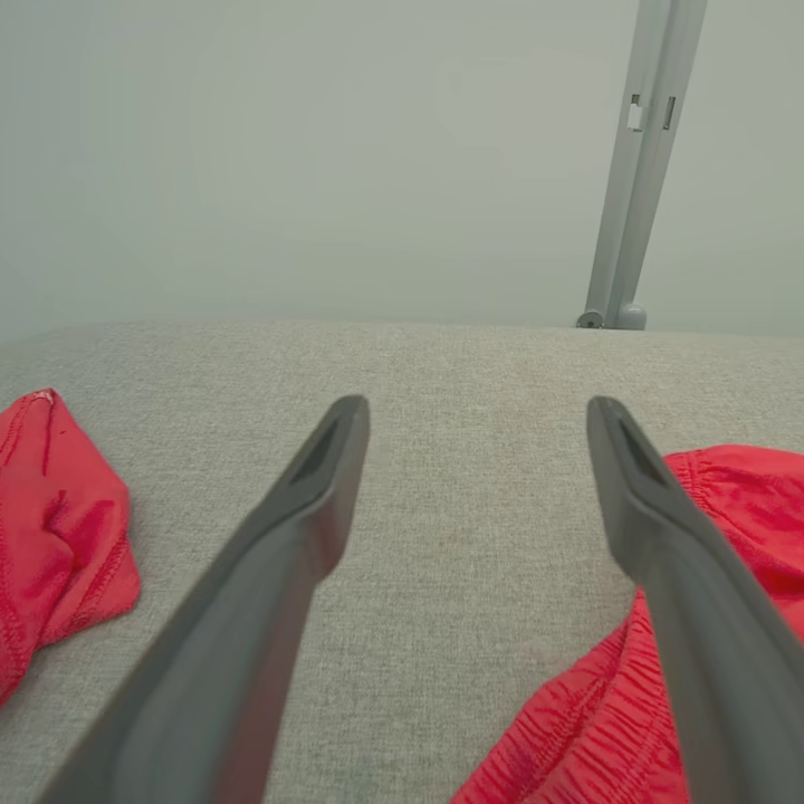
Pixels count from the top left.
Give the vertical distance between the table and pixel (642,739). About 1.5 inches.
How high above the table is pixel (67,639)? About 0.0 inches.
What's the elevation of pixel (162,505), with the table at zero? About 0.0 inches.
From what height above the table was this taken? About 7.6 inches.
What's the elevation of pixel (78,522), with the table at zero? About 0.7 inches.
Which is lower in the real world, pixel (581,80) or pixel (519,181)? Pixel (519,181).
